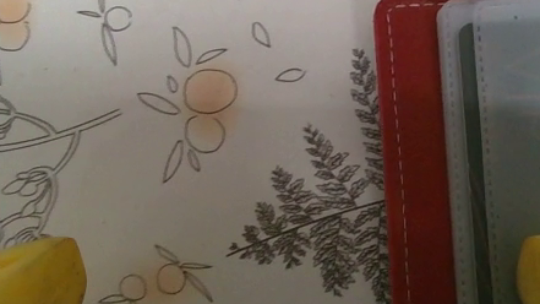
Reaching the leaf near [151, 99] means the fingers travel 0.040 m to the left, 0.018 m up and 0.032 m forward.
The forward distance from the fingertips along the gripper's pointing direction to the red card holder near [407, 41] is 0.033 m.
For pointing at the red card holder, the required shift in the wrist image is up.
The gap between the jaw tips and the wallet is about 0.056 m.
